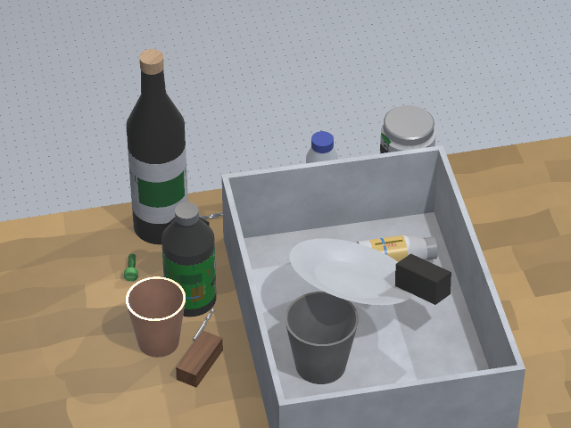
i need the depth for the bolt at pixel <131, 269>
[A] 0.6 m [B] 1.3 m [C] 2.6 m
C
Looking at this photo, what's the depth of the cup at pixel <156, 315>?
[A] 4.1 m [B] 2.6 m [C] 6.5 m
B
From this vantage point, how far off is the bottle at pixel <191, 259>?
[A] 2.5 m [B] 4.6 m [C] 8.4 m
A
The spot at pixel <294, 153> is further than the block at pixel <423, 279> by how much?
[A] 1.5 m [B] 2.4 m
A
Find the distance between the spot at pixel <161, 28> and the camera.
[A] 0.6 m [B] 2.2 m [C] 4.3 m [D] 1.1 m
C
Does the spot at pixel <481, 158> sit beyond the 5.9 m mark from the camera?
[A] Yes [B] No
B
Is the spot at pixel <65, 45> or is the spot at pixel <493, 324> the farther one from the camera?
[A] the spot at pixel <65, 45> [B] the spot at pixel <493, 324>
A
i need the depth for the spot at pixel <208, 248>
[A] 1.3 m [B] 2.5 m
B
